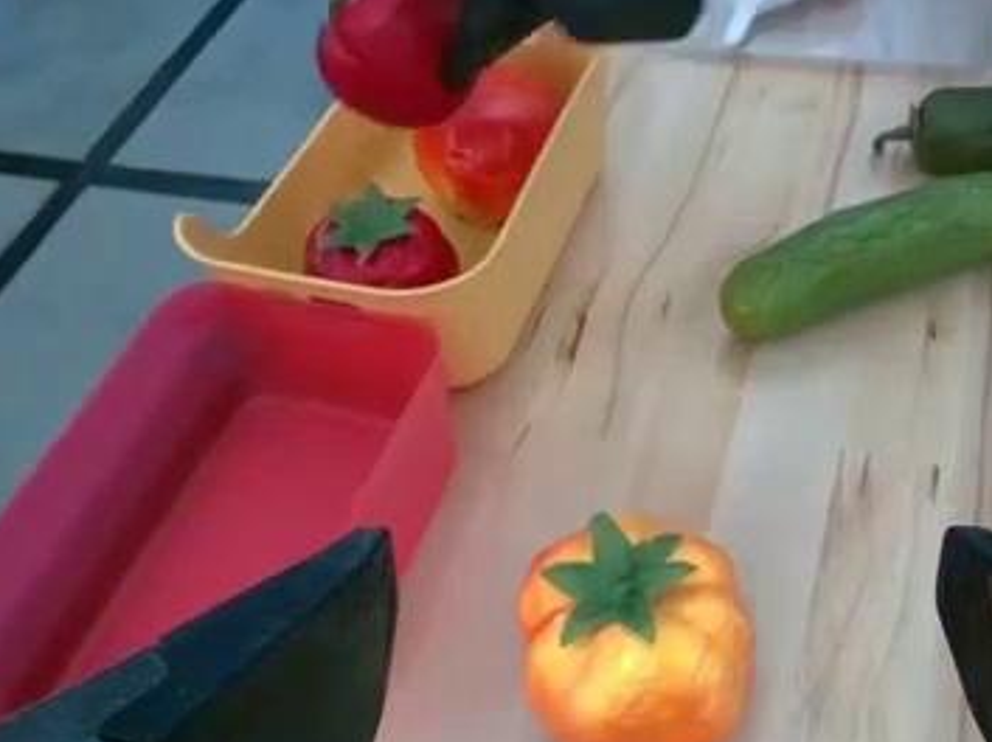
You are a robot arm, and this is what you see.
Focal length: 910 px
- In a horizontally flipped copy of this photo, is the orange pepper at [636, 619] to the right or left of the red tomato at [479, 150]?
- Left
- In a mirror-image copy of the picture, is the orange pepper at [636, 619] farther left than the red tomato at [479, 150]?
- Yes
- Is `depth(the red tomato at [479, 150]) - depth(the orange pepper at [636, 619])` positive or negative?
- Positive
